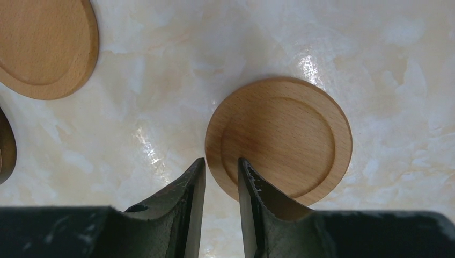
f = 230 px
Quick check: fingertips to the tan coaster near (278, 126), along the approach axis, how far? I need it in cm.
1.3 cm

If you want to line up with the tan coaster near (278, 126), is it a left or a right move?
right

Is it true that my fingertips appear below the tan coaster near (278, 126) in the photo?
yes

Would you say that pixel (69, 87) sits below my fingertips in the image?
no

